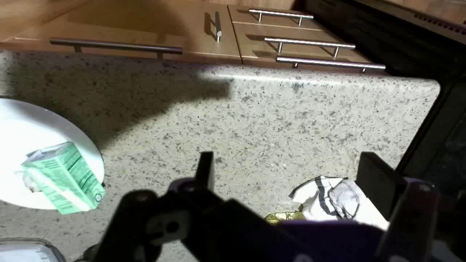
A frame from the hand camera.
[request] Distance of the green box from the lens (inches)? Return JSON.
[reply] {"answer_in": 15.8}
[request] Looking at this picture, how long is the green box (inches)? Return JSON.
[reply] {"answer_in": 4.6}
[request] Can you tell how far the plate is from the camera (inches)? Return JSON.
[reply] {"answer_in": 15.7}
